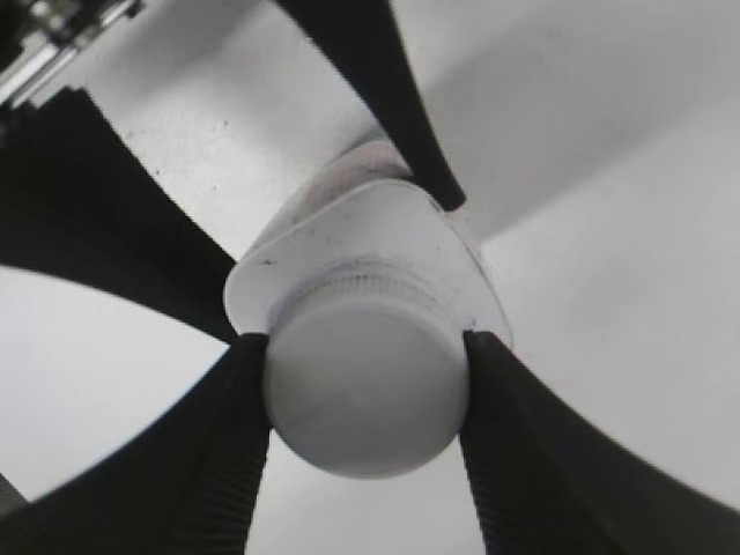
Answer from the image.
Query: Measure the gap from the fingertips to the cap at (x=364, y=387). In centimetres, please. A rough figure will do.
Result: 2 cm.
